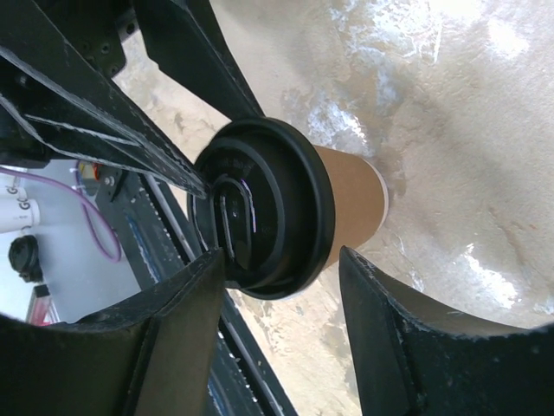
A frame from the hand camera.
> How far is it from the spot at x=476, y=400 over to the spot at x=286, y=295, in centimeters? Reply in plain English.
Straight-line distance, the spot at x=476, y=400 to the spot at x=286, y=295: 10.5 cm.
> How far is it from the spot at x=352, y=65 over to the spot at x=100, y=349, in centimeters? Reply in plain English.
Straight-line distance, the spot at x=352, y=65 to the spot at x=100, y=349: 23.0 cm.
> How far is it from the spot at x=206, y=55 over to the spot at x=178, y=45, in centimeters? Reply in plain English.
Straight-line distance, the spot at x=206, y=55 to the spot at x=178, y=45: 1.7 cm.
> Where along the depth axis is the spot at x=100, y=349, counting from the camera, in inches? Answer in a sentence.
The distance between the lens and the spot at x=100, y=349 is 2.0 in.
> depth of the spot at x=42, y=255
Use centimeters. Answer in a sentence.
The depth of the spot at x=42, y=255 is 77.9 cm.
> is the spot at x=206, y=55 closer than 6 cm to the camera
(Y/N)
N
